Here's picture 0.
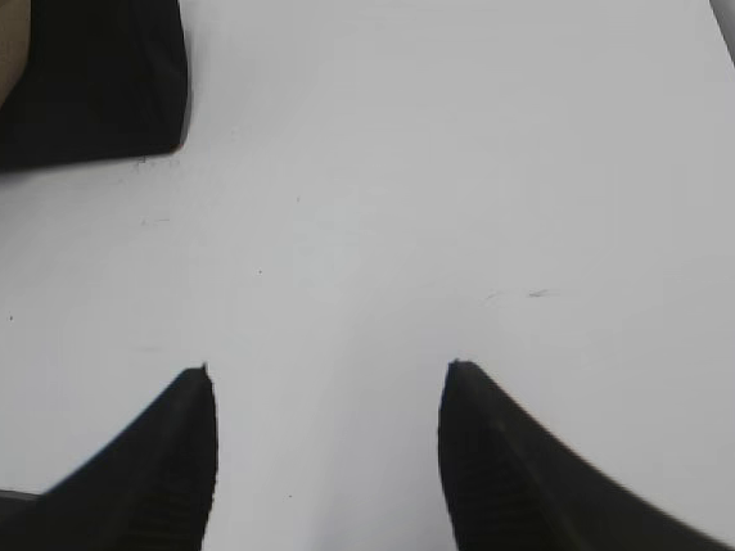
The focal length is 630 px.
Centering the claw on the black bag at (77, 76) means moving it 155 mm left and 26 mm up.
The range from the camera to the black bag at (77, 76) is 407 mm.
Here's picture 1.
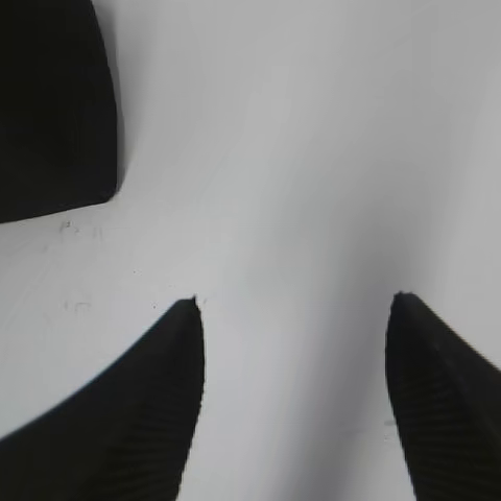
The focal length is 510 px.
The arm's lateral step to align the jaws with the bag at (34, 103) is 144 mm left.
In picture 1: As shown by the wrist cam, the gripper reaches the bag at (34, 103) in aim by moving up.
